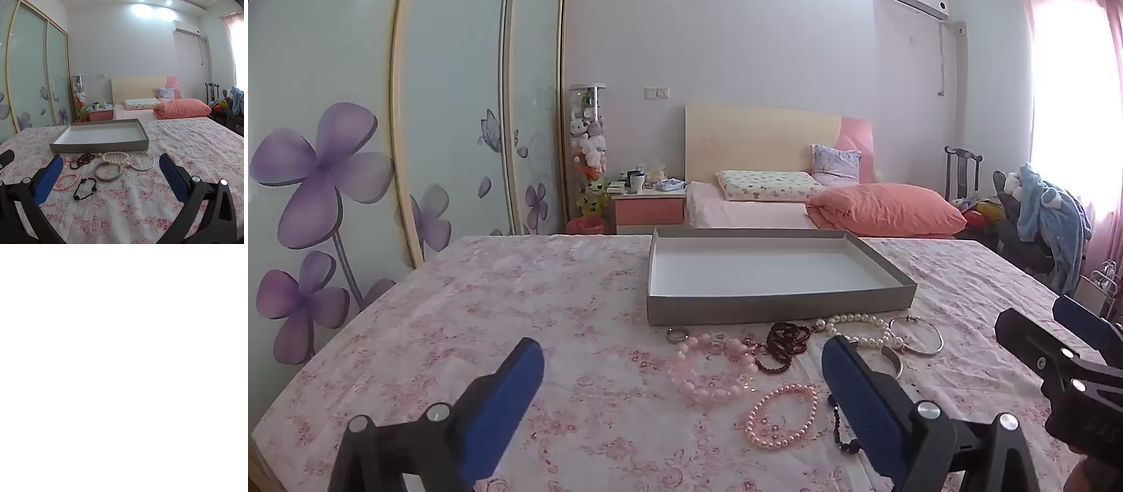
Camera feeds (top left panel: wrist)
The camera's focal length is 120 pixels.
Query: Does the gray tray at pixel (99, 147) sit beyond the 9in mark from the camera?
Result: yes
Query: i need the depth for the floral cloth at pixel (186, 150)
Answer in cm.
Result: 31.4cm
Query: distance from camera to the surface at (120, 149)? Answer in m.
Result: 0.339m
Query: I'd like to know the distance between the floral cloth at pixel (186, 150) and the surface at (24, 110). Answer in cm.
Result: 142.0cm
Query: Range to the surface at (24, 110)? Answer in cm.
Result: 93.5cm
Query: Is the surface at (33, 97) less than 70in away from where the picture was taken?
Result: yes
